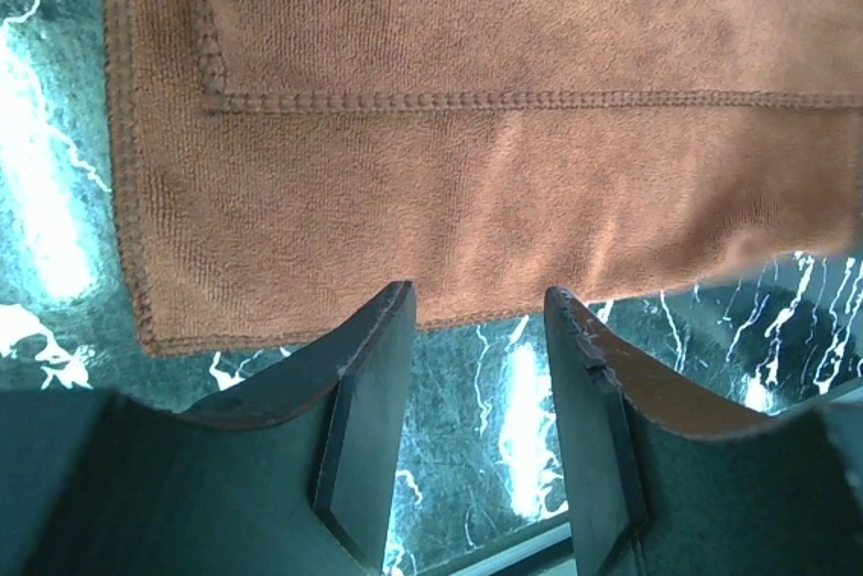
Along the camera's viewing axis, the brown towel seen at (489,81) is 19.7 cm out.
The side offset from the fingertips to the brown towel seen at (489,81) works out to 0.2 cm to the right.
